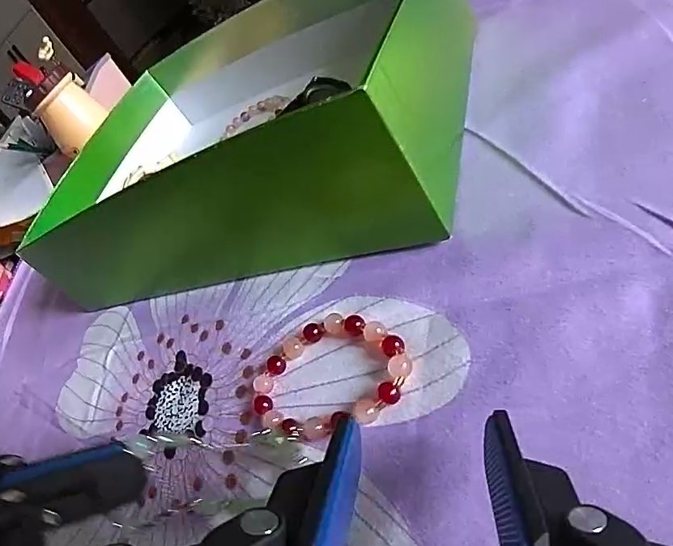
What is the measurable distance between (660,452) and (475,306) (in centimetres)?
7.9

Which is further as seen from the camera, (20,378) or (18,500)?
(20,378)

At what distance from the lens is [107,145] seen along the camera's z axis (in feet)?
1.18

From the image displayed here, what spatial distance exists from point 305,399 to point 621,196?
13.8cm

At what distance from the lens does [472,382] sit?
0.15 metres

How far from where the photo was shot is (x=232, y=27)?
34.6 cm

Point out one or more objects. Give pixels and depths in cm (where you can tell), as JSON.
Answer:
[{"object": "green box", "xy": [272, 204], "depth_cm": 19.3}, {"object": "pale green bracelet", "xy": [272, 446]}]

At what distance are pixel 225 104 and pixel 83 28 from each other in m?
2.59

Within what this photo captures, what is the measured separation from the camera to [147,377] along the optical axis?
245mm

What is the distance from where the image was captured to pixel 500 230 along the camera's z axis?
0.18m

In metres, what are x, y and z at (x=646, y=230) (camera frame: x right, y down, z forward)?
(0.104, -0.016, 0.145)

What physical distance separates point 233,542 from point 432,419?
89mm

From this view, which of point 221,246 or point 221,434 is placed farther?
point 221,246

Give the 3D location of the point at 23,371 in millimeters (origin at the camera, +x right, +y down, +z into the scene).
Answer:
(-266, 75, 350)

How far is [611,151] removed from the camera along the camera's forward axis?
0.568ft

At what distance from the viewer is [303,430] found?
171 millimetres

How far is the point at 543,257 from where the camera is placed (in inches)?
6.35

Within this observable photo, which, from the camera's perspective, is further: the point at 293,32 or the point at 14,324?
the point at 14,324
